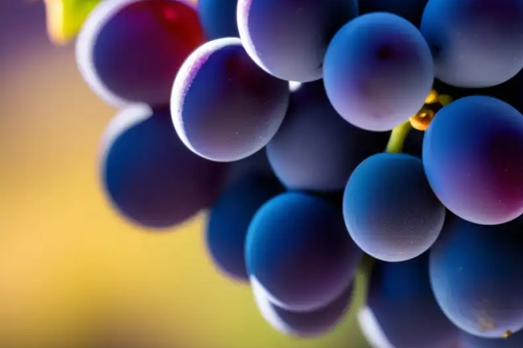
Say whether the dark purple grape at 482,159 is located less than 200 millimeters from the camera that shot this. True or false?
=> True.
So how far is the ripe grape at 294,13 from the dark purple grape at 482,159 in mm?
=> 30 millimeters.
Where along the depth axis is the ripe grape at 294,13, counting from the camera in mm?
=> 141 millimeters.
does point 453,132 sit further than 100 millimeters away from the lens
True or false?
=> True.
How far is point 415,72 away from point 259,8 in mm?
=> 21 millimeters.
Say the depth of point 259,8. In mm, please.
=> 141 millimeters.
